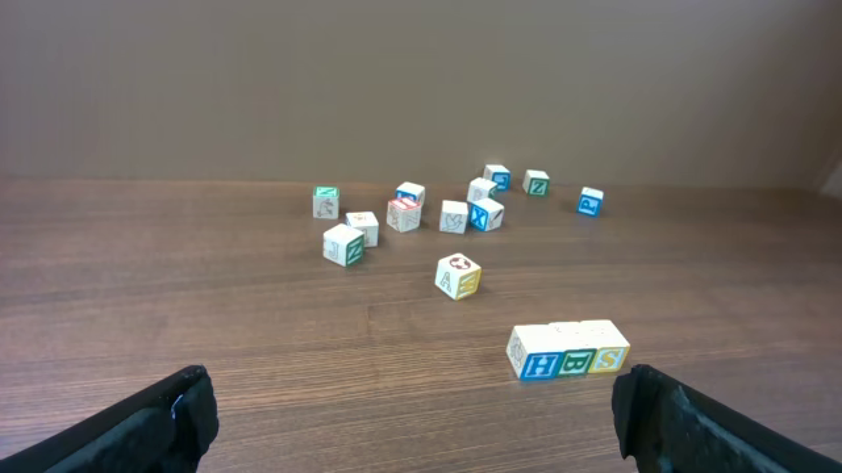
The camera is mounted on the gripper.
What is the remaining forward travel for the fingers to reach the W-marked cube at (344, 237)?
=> Around 0.316 meters.
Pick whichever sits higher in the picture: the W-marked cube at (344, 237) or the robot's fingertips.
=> The W-marked cube at (344, 237).
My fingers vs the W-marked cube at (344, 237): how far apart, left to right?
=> Left 0.079 meters.
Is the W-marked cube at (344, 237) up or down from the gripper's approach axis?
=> Down.
